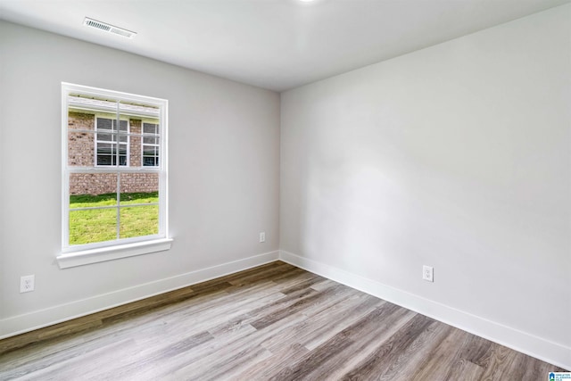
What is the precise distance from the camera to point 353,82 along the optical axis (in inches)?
124

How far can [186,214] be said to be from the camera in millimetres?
3164

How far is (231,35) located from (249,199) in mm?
2018

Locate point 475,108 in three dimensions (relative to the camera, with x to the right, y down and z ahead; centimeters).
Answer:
(156, -68, 228)

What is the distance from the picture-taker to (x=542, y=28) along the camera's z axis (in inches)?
77.7

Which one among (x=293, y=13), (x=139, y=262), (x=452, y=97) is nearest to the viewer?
(x=293, y=13)

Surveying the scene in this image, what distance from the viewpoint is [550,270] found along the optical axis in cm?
197

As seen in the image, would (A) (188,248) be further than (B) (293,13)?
Yes

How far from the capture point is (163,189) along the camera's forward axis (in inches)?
120

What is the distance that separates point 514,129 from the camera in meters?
2.10

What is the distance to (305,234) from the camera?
3758 mm

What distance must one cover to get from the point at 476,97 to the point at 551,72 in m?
0.45

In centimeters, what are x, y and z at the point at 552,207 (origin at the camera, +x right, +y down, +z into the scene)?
(189, 12, 196)

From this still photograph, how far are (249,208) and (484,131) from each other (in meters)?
2.70

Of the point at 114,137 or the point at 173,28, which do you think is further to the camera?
the point at 114,137

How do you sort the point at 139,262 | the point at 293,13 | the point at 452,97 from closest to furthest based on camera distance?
1. the point at 293,13
2. the point at 452,97
3. the point at 139,262

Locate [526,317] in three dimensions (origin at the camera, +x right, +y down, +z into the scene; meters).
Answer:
(1.80, 0.95, 2.07)

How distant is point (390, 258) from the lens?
9.39 ft

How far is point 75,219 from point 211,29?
208cm

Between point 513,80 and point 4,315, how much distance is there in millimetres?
4324

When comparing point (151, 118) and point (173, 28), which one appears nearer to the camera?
point (173, 28)

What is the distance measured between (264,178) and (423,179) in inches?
81.3

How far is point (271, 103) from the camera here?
12.9 ft
